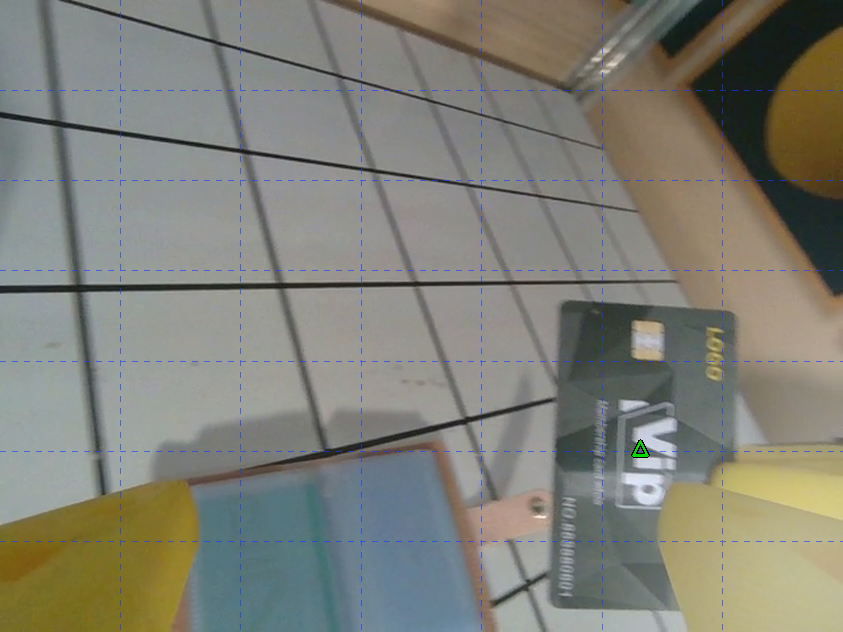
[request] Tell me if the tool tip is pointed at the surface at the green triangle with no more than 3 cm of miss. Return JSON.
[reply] {"value": false}
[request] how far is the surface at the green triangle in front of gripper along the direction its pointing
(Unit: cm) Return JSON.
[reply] {"value_cm": 4.6}
